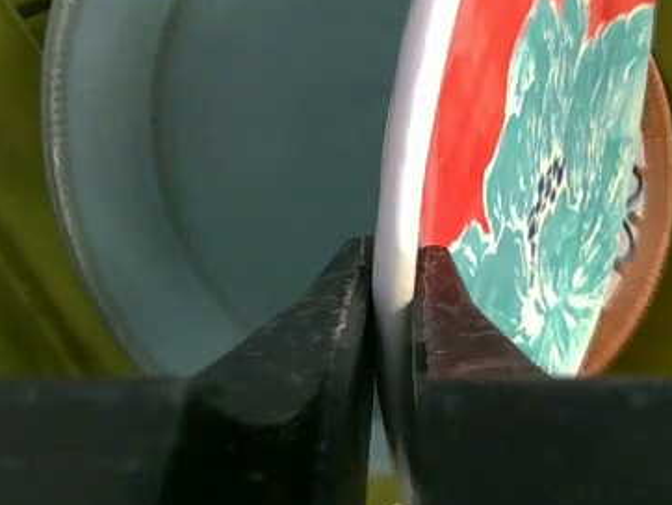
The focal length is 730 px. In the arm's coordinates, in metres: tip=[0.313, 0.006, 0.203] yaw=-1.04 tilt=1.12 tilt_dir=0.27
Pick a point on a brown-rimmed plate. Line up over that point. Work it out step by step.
Brown-rimmed plate: pixel (659, 201)
Where the gripper would land: (277, 275)
Gap right in the image ≈ 0.154 m
Gap up in the image ≈ 0.033 m
Image right, in the arm's axes = (cos(yaw), sin(yaw)) = (cos(-1.04), sin(-1.04)) = (0.506, -0.862)
Image up, in the arm's axes = (-sin(yaw), cos(yaw)) = (0.862, 0.506)
Move = gap right × image right + gap up × image up = 0.154 × (0.506, -0.862) + 0.033 × (0.862, 0.506) = (0.106, -0.116) m
Target = tip + move = (0.313, 0.006) + (0.106, -0.116) = (0.419, -0.110) m
Length of the move = √(0.106² + (-0.116)²) = 0.157 m
Lined up before the move (within 0.02 m)? 0.157 ≥ 0.02, so no
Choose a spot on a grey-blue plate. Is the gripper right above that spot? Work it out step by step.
Grey-blue plate: pixel (218, 155)
Where the gripper would land: (277, 275)
Gap right in the image ≈ -0.020 m
Gap up in the image ≈ 0.036 m
Image right, in the arm's axes = (cos(yaw), sin(yaw)) = (cos(-1.04), sin(-1.04)) = (0.506, -0.862)
Image up, in the arm's axes = (-sin(yaw), cos(yaw)) = (0.862, 0.506)
Move = gap right × image right + gap up × image up = -0.020 × (0.506, -0.862) + 0.036 × (0.862, 0.506) = (0.021, 0.035) m
Target = tip + move = (0.313, 0.006) + (0.021, 0.035) = (0.334, 0.041) m
Length of the move = √(0.021² + 0.035²) = 0.041 m
Lined up (within 0.02 m)? 0.041 ≥ 0.02, so no
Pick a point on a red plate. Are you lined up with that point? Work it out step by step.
Red plate: pixel (542, 6)
Where the gripper would land: (277, 275)
Gap right in the image ≈ 0.051 m
Gap up in the image ≈ 0.072 m
Image right, in the arm's axes = (cos(yaw), sin(yaw)) = (cos(-1.04), sin(-1.04)) = (0.506, -0.862)
Image up, in the arm's axes = (-sin(yaw), cos(yaw)) = (0.862, 0.506)
Move = gap right × image right + gap up × image up = 0.051 × (0.506, -0.862) + 0.072 × (0.862, 0.506) = (0.088, -0.008) m
Target = tip + move = (0.313, 0.006) + (0.088, -0.008) = (0.401, -0.002) m
Length of the move = √(0.088² + (-0.008)²) = 0.088 m
Lined up (within 0.02 m)? 0.088 ≥ 0.02, so no
